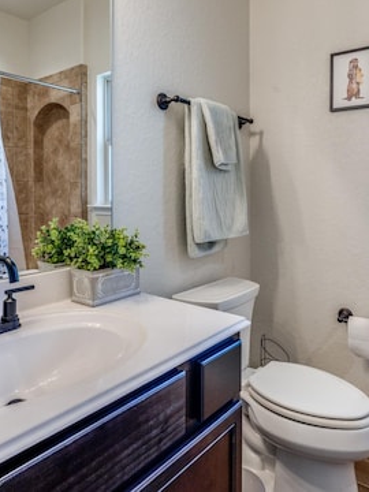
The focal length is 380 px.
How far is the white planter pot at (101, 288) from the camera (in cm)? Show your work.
Edges: (70, 288), (140, 288)
Physical span ~ 20.6 cm
Span in the image = 140 - 70 = 70 px
Depth = focal length * physical span / span in the image = 380 * 20.6 / 70 = 111.8 cm
